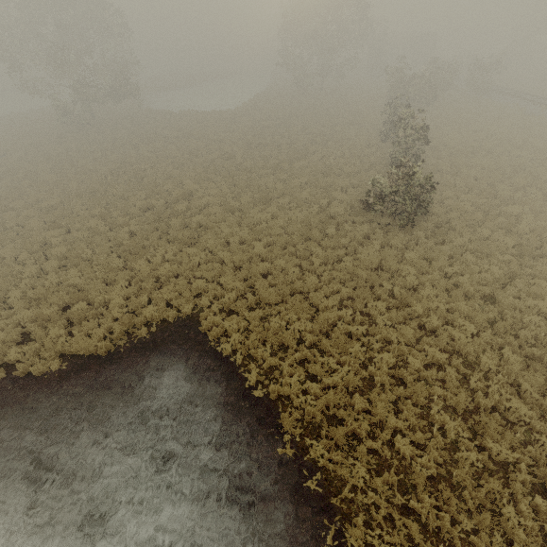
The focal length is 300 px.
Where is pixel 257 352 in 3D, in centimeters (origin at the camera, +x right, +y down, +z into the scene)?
(-52, 255, 970)

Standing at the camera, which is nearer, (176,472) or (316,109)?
(176,472)

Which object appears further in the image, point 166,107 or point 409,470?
point 166,107

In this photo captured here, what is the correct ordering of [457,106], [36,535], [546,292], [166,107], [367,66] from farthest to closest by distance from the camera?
1. [367,66]
2. [166,107]
3. [457,106]
4. [546,292]
5. [36,535]

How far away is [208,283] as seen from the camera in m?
12.4

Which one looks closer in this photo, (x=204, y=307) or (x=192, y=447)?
(x=192, y=447)

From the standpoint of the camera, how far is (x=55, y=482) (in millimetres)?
7470

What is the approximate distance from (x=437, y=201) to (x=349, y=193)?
15.9 ft

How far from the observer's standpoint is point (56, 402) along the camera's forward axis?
9.02m

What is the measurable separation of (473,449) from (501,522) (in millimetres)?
1418

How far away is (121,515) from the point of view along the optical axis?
22.7 ft

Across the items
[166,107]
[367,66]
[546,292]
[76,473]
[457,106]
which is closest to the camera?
[76,473]

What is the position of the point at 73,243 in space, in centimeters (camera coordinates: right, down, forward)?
(-1064, -161, 1592)

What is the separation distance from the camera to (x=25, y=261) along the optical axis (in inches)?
560

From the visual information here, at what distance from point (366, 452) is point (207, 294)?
749cm

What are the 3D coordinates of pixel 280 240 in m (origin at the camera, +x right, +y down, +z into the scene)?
(0.30, -1.56, 14.20)

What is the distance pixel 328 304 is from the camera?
1098 cm

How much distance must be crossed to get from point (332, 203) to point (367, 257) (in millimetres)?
5589

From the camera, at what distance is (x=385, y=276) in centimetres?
1220

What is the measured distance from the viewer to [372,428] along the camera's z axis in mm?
7865

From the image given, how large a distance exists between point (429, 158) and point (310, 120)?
14206 millimetres

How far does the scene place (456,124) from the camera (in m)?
27.4
